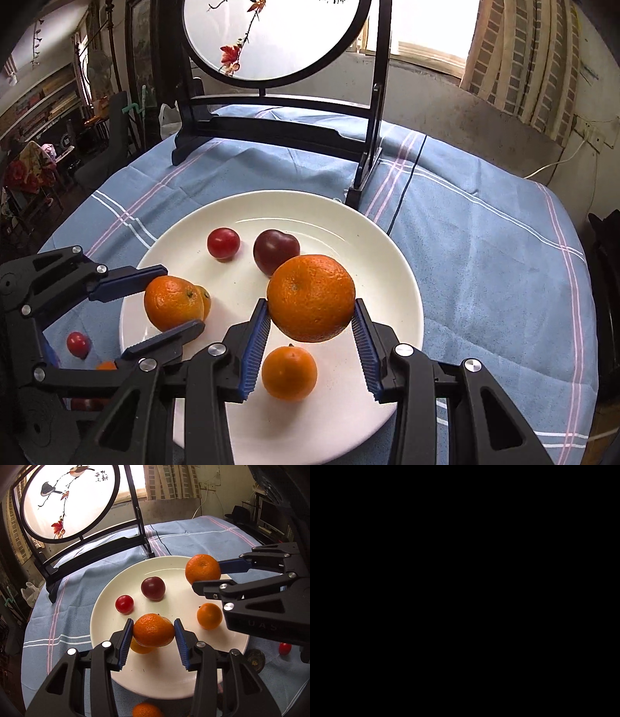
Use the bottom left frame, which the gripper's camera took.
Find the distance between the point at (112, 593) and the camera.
22.0 cm
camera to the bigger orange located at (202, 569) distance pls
12.3 cm
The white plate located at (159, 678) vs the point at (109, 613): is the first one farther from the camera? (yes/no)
no
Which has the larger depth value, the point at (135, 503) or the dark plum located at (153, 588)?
the point at (135, 503)
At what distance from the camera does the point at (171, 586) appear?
23.2 cm
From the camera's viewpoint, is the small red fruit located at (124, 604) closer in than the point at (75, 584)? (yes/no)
yes
